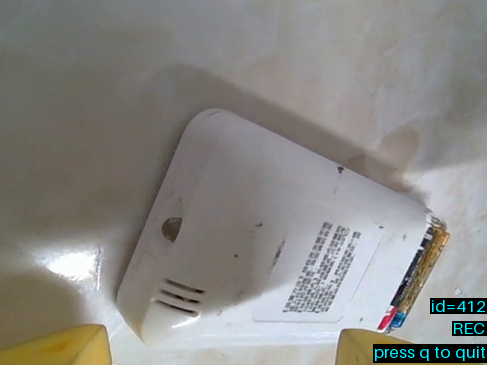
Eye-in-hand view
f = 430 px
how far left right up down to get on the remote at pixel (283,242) 1.4 cm right / 1.7 cm up.
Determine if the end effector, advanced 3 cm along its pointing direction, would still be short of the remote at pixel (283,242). Nope.
